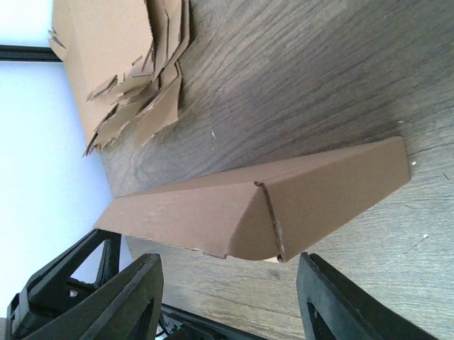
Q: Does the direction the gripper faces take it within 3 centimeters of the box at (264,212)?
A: yes
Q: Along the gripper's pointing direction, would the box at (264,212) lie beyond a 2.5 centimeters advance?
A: no
